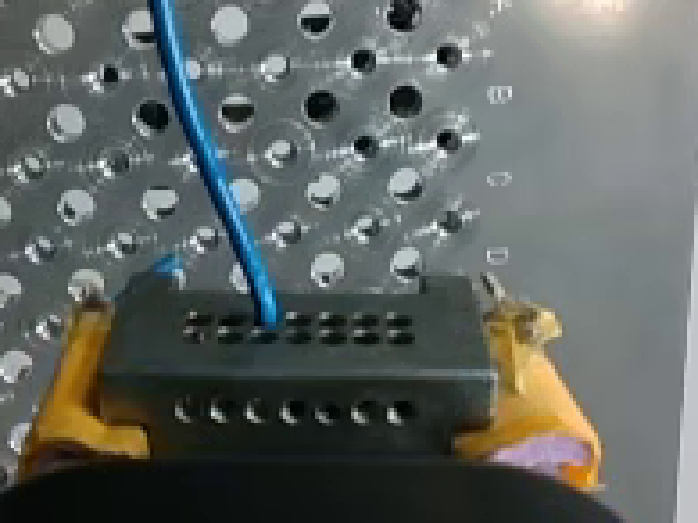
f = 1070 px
1. Please give distance of the connector at (291,356) from the point at (488,120). A rough figure will do.
about 153 millimetres
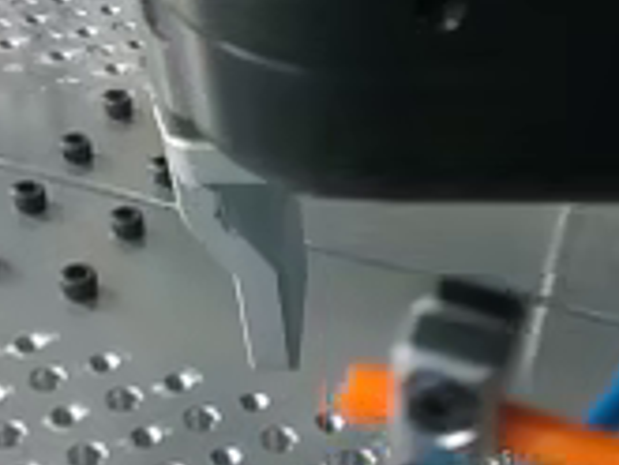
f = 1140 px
2. Please give distance of the point at (61,31) from the point at (545,384). A rough figure will do.
about 234 millimetres
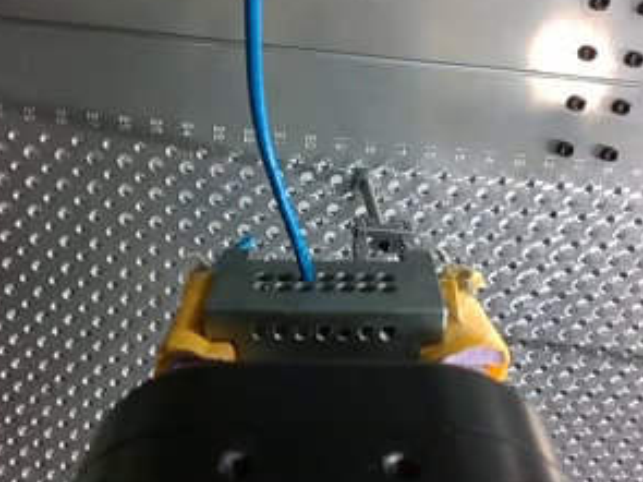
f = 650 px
3. Please give distance of the counter at (27,203) from the grey connector at (321,332). A rough figure will do.
about 381 millimetres
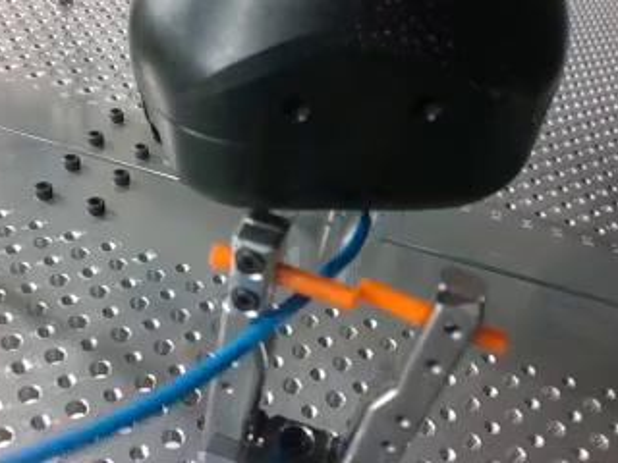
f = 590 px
4. Please give distance of the point at (576,338) from the point at (107,245). A rough figure will do.
about 252 millimetres
